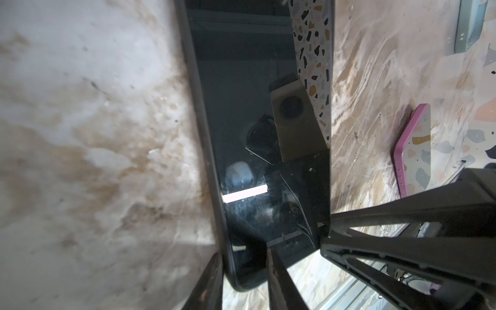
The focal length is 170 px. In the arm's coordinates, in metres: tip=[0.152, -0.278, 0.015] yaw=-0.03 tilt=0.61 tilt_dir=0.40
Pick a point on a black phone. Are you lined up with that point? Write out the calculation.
Black phone: pixel (266, 153)
Where the gripper would land if lowered straight down: (243, 264)
Error right in the image ≈ 0.014 m
Error up in the image ≈ 0.054 m
Image right, in the arm's axes = (cos(yaw), sin(yaw)) = (cos(-0.03), sin(-0.03)) = (1.000, -0.030)
Image up, in the arm's axes = (-sin(yaw), cos(yaw)) = (0.030, 1.000)
Move = error right * image right + error up * image up = 0.014 * (1.000, -0.030) + 0.054 * (0.030, 1.000) = (0.016, 0.054) m
New position = tip + move = (0.152, -0.278) + (0.016, 0.054) = (0.168, -0.224) m
Length of the move = sqrt(0.016^2 + 0.054^2) = 0.056 m
Lined up (within 0.02 m)? 0.056 >= 0.02, so no
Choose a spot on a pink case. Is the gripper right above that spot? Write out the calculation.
Pink case: pixel (421, 109)
Where the gripper would land if lowered straight down: (243, 264)
Error right in the image ≈ 0.226 m
Error up in the image ≈ 0.082 m
Image right, in the arm's axes = (cos(yaw), sin(yaw)) = (cos(-0.03), sin(-0.03)) = (1.000, -0.030)
Image up, in the arm's axes = (-sin(yaw), cos(yaw)) = (0.030, 1.000)
Move = error right * image right + error up * image up = 0.226 * (1.000, -0.030) + 0.082 * (0.030, 1.000) = (0.228, 0.075) m
New position = tip + move = (0.152, -0.278) + (0.228, 0.075) = (0.380, -0.203) m
Length of the move = sqrt(0.228^2 + 0.075^2) = 0.240 m
Lined up (within 0.02 m)? 0.240 >= 0.02, so no
